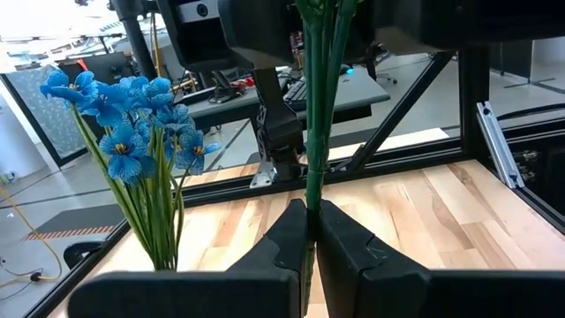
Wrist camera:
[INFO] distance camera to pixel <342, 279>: 7 centimeters
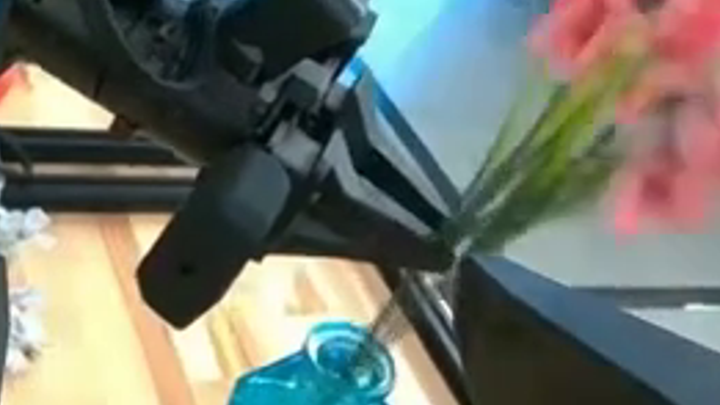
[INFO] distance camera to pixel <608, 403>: 8 centimeters
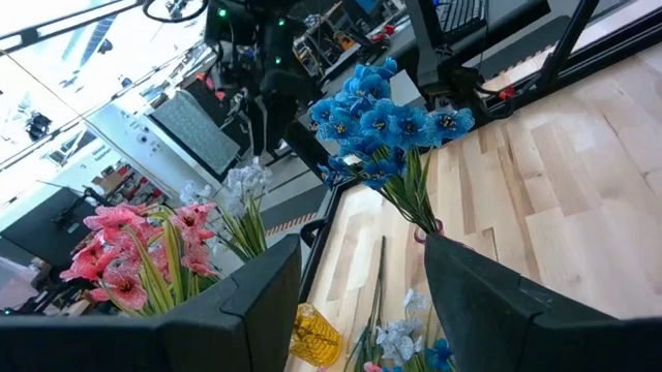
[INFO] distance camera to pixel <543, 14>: 84 centimeters
